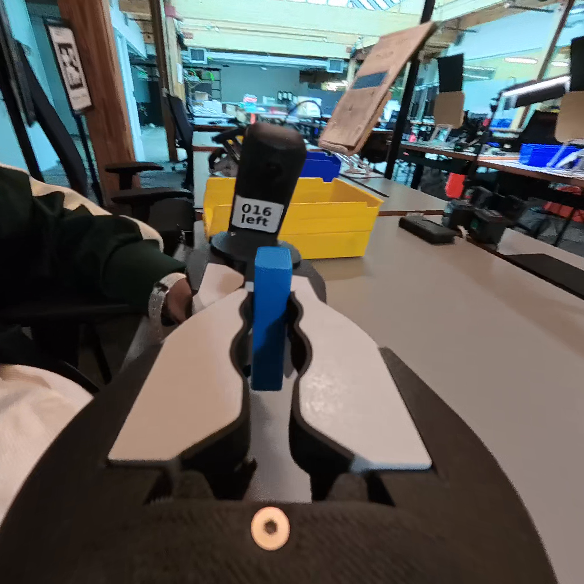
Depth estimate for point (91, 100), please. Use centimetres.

147.0 cm

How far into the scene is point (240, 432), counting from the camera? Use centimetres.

6.9 cm

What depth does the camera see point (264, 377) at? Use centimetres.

14.1 cm

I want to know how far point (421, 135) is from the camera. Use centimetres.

361.3 cm

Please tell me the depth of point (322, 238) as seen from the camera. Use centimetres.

54.9 cm

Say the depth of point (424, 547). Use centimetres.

4.8 cm

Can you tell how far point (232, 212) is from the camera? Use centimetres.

25.9 cm

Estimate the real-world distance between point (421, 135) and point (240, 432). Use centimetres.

416.5 cm

